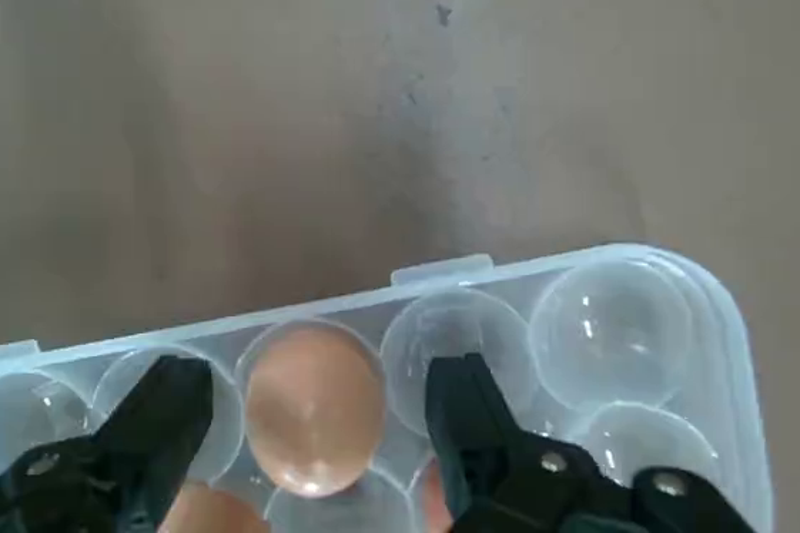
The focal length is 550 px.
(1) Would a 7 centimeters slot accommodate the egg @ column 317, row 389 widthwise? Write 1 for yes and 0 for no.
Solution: 1
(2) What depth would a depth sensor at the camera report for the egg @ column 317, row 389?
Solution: approx. 16 centimeters
